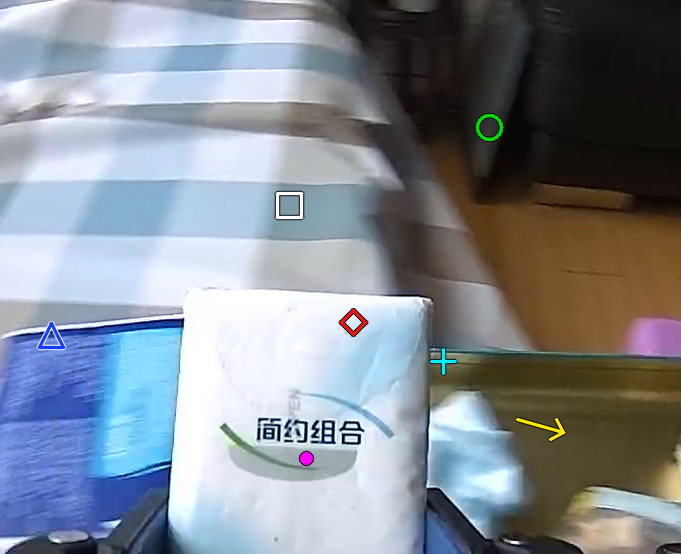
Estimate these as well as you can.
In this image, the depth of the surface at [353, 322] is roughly 12.9cm.
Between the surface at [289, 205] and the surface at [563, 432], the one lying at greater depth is the surface at [289, 205].
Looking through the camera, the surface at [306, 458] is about 12.0cm away.
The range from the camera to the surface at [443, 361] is 32.6cm.
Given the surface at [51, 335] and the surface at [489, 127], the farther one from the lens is the surface at [489, 127].
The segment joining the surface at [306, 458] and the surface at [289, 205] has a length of 35.3cm.
